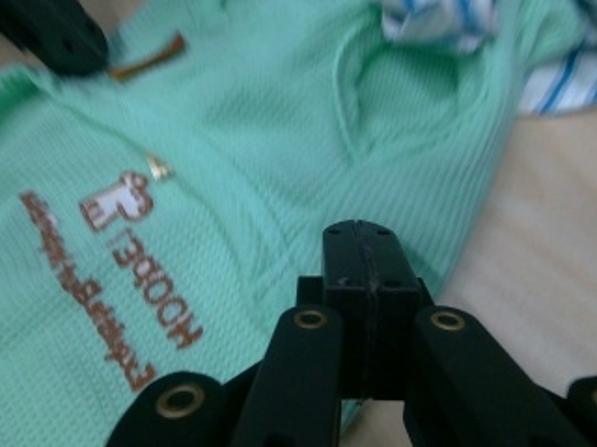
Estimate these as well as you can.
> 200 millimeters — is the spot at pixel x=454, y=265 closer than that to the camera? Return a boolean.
true
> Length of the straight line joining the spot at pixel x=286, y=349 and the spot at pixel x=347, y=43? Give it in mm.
111 millimeters
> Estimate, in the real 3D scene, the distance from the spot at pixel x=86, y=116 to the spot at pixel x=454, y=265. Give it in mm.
135 millimeters
